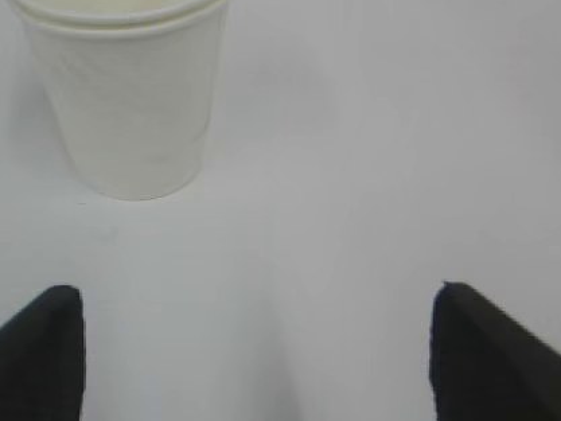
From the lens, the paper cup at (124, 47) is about 182 mm away.
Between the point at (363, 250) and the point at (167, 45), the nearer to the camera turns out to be the point at (167, 45).
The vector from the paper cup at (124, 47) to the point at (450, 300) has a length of 118 mm.
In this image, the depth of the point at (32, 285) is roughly 213 mm.
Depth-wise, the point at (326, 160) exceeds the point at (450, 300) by 155 mm.
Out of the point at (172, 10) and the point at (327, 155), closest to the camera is the point at (172, 10).
